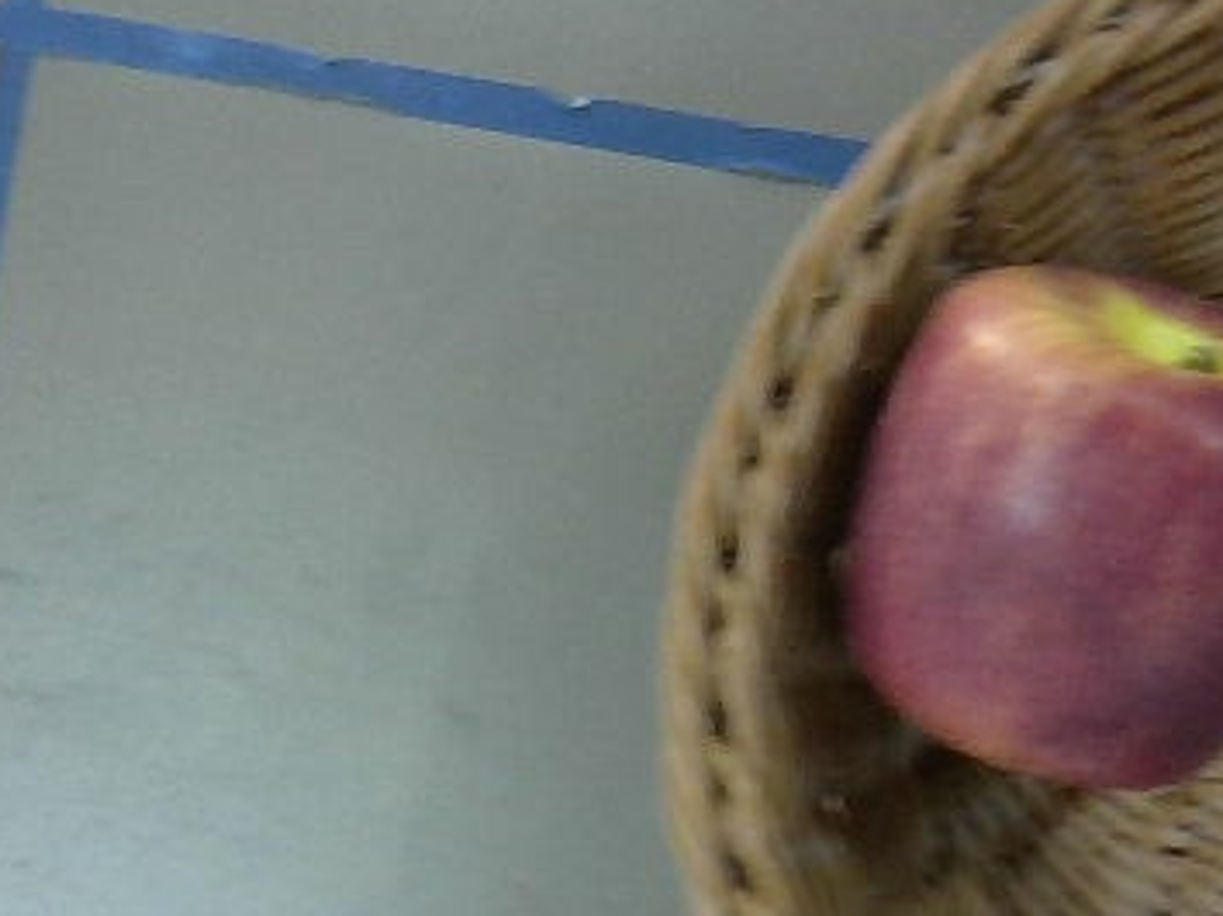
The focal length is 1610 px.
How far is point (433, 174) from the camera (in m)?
0.33
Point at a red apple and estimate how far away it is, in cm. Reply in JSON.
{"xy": [1124, 499], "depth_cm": 22.1}
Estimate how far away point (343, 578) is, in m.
0.34
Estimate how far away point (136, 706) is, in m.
0.35
